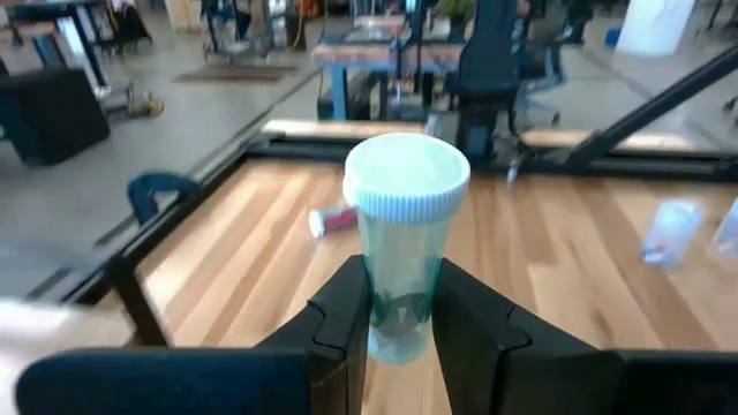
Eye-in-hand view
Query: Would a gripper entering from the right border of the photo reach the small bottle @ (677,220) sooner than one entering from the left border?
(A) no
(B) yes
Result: B
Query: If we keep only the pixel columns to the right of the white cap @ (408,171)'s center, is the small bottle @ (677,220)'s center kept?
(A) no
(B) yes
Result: B
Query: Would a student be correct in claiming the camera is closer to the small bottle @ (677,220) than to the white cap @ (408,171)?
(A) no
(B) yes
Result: A
